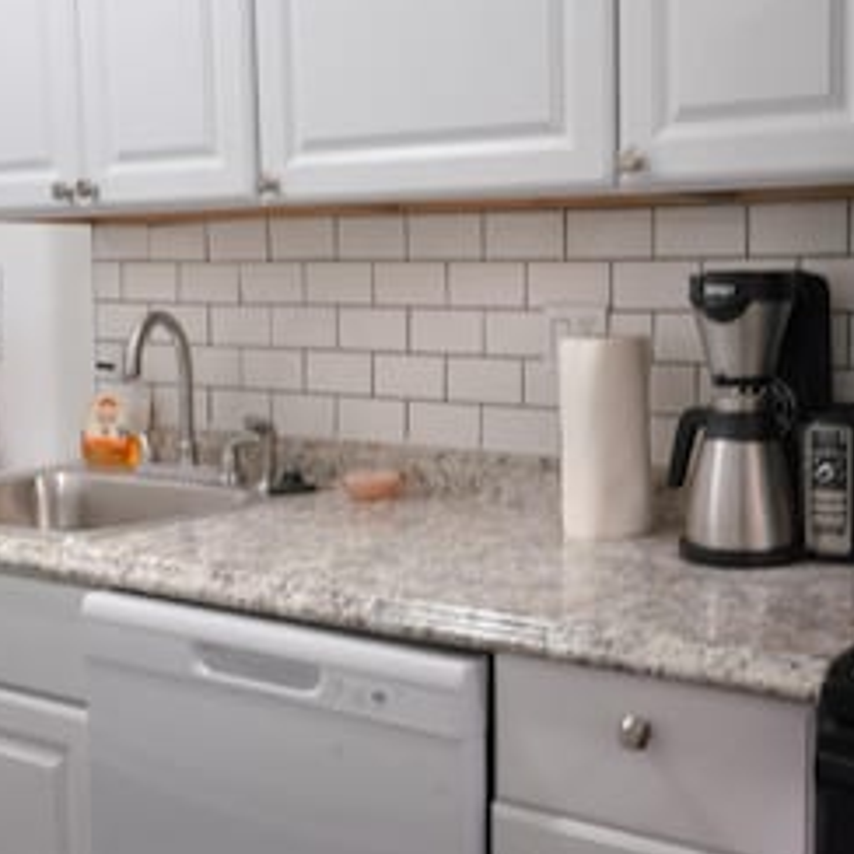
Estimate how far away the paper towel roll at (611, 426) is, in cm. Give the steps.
Opposite edges: (602, 333), (607, 542)
True size ~ 28.2 cm
Apparent size = sqrt((607 - 602)**2 + (542 - 333)**2) = 209 px
Focal length ~ 1220 px
Depth = focal length * true size / apparent size = 1220 * 28.2 / 209 = 164.6 cm
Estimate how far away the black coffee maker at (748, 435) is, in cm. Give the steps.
Opposite edges: (769, 269), (733, 566)
True size ~ 36.5 cm
Apparent size = sqrt((769 - 733)**2 + (566 - 269)**2) = 299 px
Depth = focal length * true size / apparent size = 1220 * 36.5 / 299 = 148.9 cm
